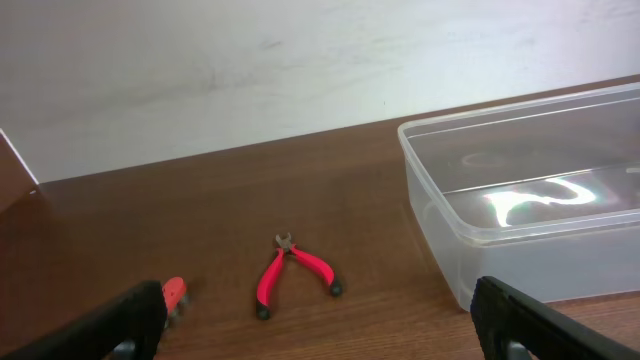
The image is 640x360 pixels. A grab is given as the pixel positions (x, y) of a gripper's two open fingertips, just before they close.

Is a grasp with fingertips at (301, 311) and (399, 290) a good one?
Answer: No

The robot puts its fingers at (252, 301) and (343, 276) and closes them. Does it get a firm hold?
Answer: Yes

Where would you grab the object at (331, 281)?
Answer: [[250, 298], [334, 264]]

